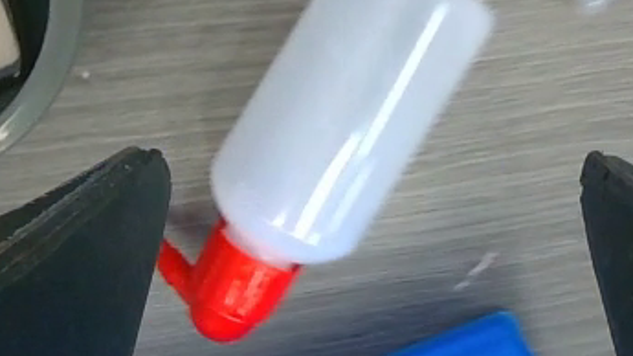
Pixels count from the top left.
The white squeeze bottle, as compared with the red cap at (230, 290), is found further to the right in the image.
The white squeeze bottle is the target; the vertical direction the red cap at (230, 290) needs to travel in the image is up.
